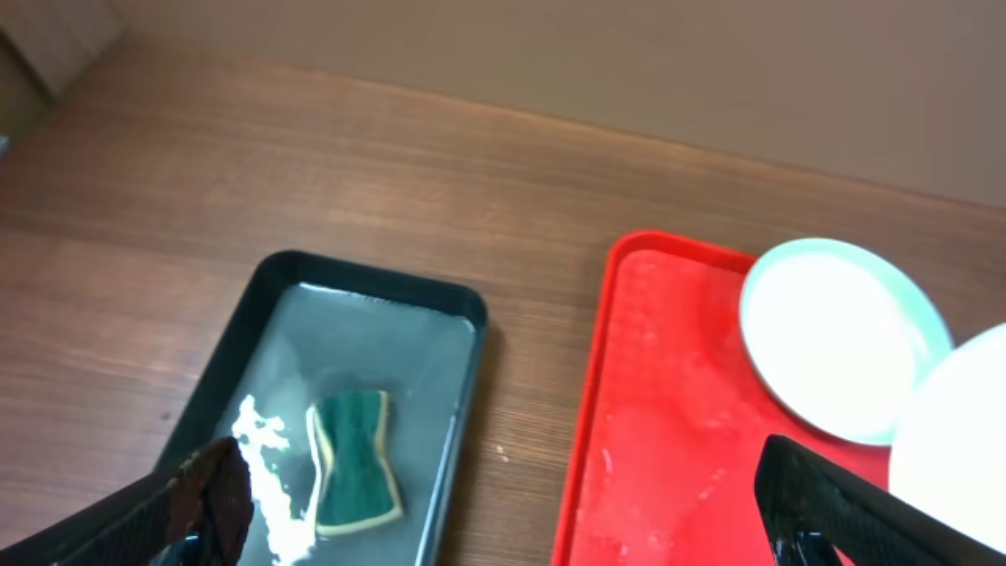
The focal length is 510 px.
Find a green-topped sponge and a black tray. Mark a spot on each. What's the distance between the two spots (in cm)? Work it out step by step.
Green-topped sponge: at (357, 496), depth ≈ 32.9 cm
Black tray: at (340, 324), depth ≈ 41.7 cm
Gap in the image plane ≈ 11.1 cm
Depth gap = 41.7 - 32.9 = 8.8 cm
Distance = √(gap in the image plane² + depth gap²) = √(11.1² + 8.8²) = 14.2 cm
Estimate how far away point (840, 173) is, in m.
0.569
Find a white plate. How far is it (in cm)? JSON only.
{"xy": [846, 337], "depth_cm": 45.7}
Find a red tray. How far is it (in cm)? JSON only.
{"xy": [679, 411], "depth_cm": 40.9}
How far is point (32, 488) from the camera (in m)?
0.338
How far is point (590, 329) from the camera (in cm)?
44.3
